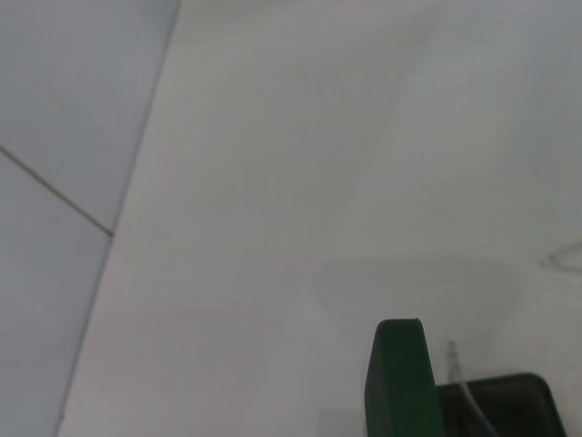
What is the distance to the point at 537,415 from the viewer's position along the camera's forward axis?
24.6 cm

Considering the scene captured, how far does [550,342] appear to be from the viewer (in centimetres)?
27.0

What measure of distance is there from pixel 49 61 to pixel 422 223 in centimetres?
30.1

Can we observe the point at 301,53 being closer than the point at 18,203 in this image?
No

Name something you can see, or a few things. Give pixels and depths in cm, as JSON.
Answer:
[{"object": "case", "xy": [505, 404], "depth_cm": 25.4}]

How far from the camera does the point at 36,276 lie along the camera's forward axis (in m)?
0.38

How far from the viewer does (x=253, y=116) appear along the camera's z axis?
469 mm

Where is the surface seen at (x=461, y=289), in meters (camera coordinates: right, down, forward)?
(0.096, 0.037, 0.304)

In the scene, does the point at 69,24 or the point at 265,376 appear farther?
the point at 69,24

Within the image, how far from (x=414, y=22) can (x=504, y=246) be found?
0.22 m

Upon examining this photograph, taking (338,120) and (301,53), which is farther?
(301,53)

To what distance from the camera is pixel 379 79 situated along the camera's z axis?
16.72 inches

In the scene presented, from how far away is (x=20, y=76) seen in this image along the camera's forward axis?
1.289 feet

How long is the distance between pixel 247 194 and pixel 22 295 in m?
0.17

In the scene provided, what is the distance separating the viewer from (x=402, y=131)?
385 millimetres

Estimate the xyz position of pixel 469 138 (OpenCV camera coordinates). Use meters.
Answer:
(0.118, -0.053, 0.356)

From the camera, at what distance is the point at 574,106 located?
33.5cm

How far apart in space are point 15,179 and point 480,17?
1.145 ft
